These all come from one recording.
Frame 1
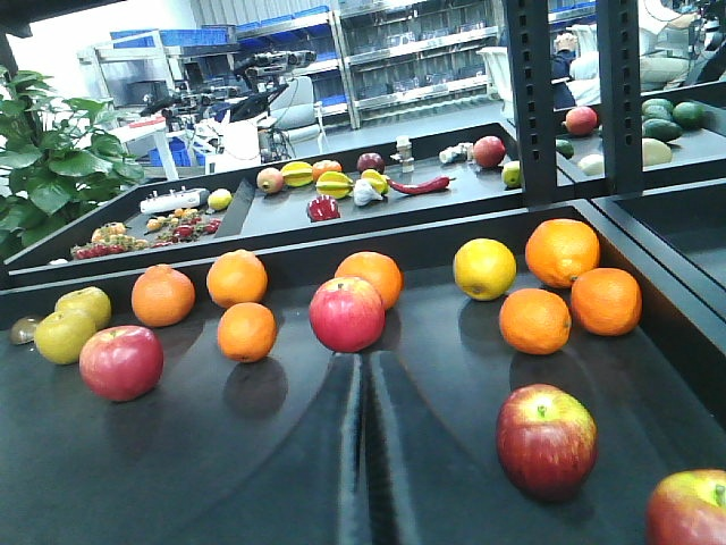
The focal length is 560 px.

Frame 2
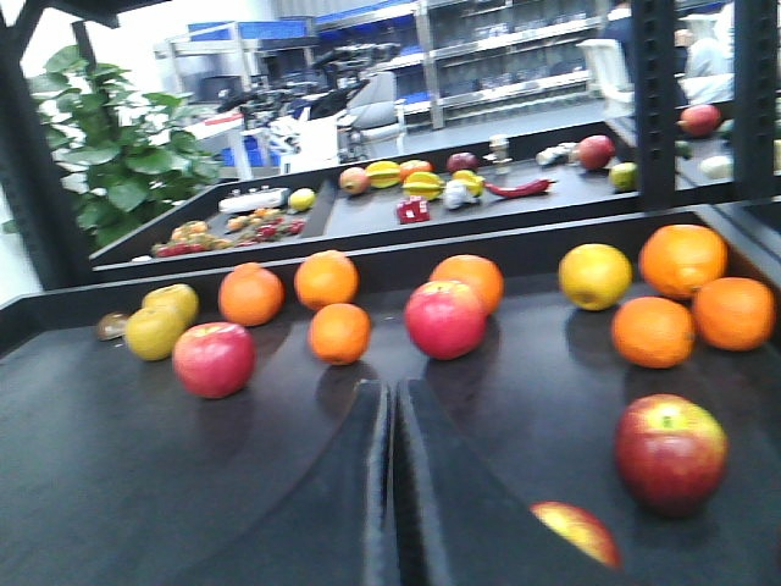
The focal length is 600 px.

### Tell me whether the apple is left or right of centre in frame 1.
right

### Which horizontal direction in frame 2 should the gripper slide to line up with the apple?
right

